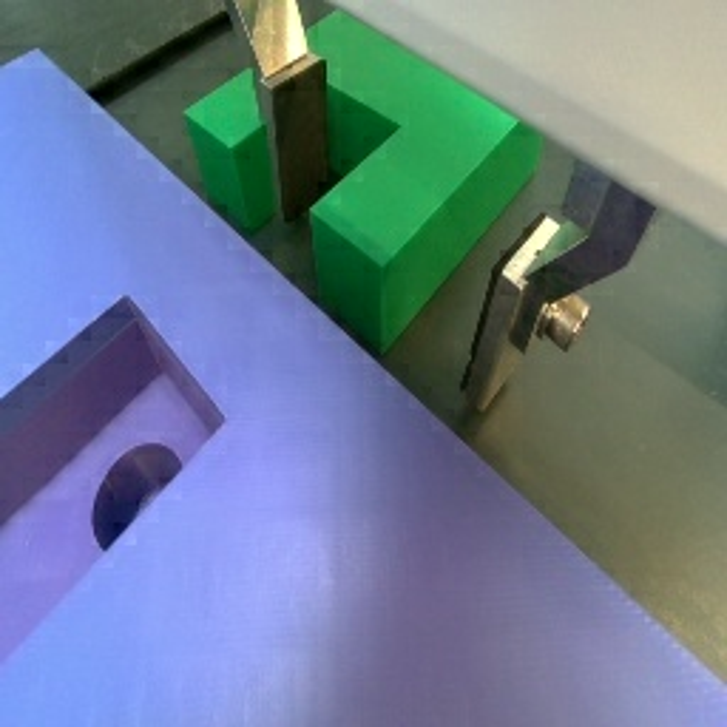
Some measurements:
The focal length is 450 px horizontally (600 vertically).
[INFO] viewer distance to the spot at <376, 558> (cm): 6
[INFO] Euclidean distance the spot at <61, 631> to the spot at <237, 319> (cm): 5
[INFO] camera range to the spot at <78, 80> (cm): 22
